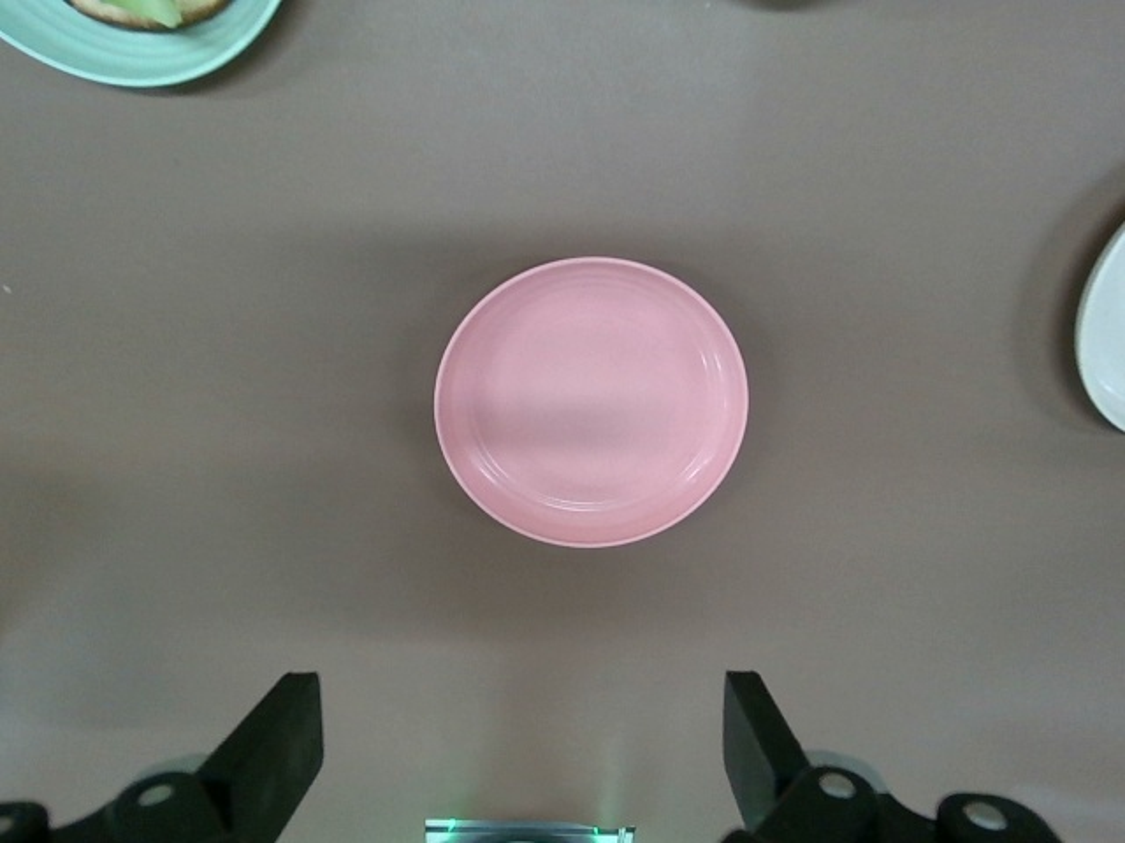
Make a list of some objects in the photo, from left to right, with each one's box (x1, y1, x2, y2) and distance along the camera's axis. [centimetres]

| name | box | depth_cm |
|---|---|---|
| turquoise plate | [0, 0, 281, 88] | 35.2 |
| pink plate | [434, 258, 749, 548] | 45.0 |

